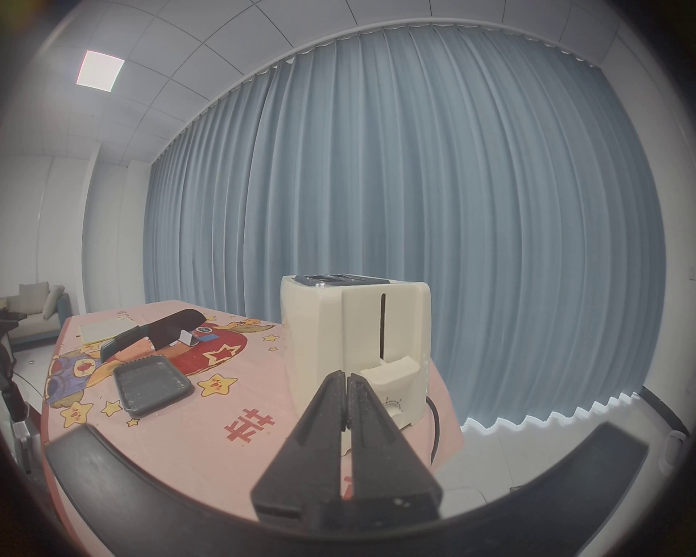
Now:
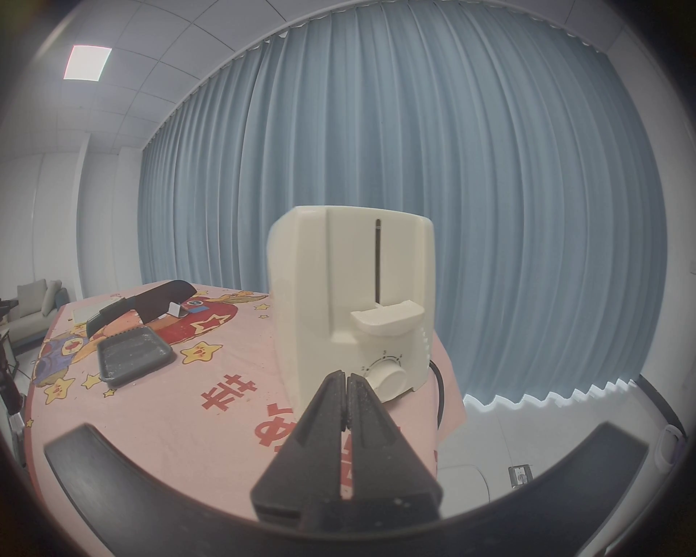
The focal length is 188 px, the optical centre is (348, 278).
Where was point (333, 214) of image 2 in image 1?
[347, 295]
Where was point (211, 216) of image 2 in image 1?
[217, 237]
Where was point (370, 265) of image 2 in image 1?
[376, 331]
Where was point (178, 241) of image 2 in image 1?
[183, 259]
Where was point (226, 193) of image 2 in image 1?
[233, 216]
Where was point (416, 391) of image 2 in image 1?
[414, 425]
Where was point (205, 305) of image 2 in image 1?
[214, 333]
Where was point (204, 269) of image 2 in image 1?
[208, 289]
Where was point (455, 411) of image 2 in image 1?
[452, 439]
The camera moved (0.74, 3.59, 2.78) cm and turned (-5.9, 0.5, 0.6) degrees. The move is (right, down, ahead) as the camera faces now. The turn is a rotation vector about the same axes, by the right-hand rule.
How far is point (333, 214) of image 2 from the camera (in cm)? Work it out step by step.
In image 1: (347, 295)
Lens distortion: small
With the camera's turn undone = (347, 295) rotated by (5.9, -0.5, -0.6) degrees = (345, 276)
Disparity in y = 276 - 214 = 62 px
Pixels from centre = 276 - 278 = -2 px
Depth = (focal length * move down - pixels from centre * move ahead) / disparity = (188 * 3.59 - (-2) * 2.78) / 62 = (674.92 - (-5.56)) / 62 = 680.48 / 62 = 11.0 cm
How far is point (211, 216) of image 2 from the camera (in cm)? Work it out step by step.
In image 1: (217, 237)
Lens distortion: too large to triangulate
Estimated depth ≈ 120.4 cm
